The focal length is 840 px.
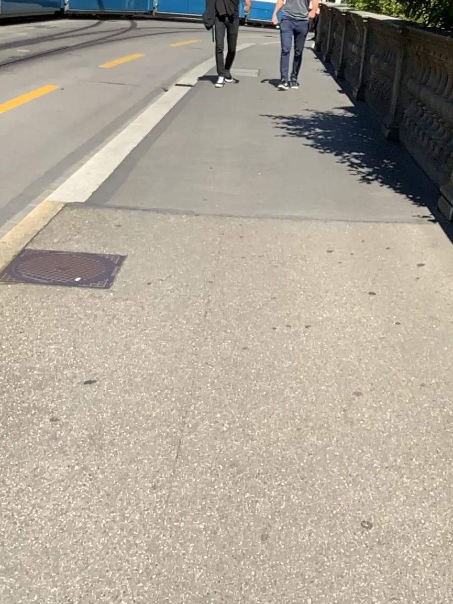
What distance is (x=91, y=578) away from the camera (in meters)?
1.99

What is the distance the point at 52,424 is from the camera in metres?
2.67

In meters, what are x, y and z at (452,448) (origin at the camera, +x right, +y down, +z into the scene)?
(0.72, 0.46, 2.60)

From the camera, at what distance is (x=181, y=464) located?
8.16 feet

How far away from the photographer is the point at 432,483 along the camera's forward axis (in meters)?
2.41

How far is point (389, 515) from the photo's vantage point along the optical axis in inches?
89.0

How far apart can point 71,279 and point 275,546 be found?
209 cm

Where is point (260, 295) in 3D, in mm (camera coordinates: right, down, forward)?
(153, -30, 3783)

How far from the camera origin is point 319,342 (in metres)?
3.34

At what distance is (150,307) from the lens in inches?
143

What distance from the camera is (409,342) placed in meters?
3.37

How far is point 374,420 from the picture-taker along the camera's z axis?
276 cm

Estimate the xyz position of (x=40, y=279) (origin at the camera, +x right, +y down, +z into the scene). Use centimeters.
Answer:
(-85, -10, 391)
